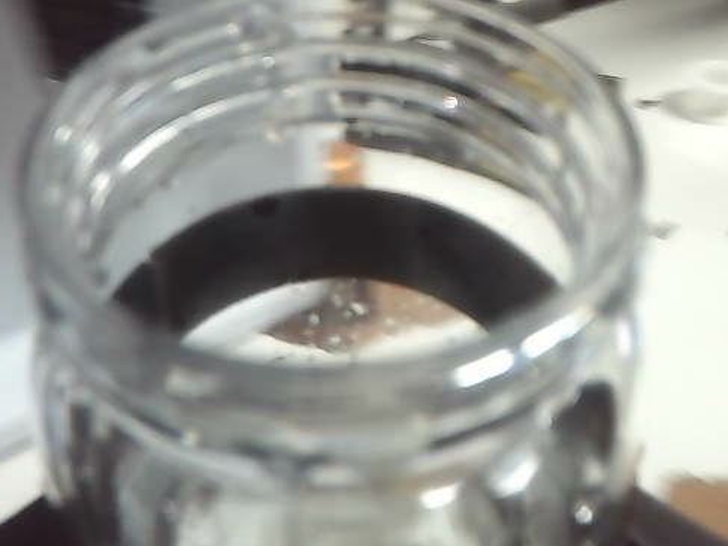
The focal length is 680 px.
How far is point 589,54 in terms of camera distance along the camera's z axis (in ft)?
1.616

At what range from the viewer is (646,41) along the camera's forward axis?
499 mm

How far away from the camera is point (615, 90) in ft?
1.494

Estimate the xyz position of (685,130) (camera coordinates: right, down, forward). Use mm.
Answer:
(192, -85, 416)

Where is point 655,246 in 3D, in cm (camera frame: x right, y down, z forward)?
(14.4, -1.3, 34.4)

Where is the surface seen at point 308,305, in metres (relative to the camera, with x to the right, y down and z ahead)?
(-0.026, 0.015, 0.317)

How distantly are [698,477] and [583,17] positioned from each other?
15.59 inches

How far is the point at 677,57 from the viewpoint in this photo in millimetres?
480

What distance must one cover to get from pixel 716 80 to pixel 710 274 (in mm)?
166

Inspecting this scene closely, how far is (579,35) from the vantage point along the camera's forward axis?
515 mm

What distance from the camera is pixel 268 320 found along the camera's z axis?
0.313 m

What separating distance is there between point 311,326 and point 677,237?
0.622 feet

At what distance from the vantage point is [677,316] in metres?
0.309

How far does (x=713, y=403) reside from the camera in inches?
10.87

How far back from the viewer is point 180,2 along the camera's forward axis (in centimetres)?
19.9
